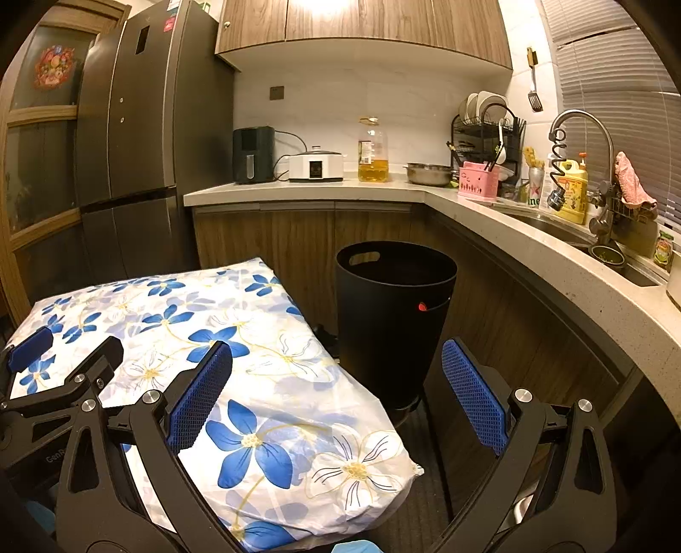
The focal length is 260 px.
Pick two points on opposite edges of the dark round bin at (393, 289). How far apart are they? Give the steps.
Physical size ≈ 19.1 cm
Edge pixels: (337, 309), (439, 336)
Apparent size = √((439 - 337)² + (336 - 309)²) = 106 px
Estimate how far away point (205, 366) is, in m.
0.088
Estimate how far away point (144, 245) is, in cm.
89.0
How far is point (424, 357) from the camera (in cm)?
44.7
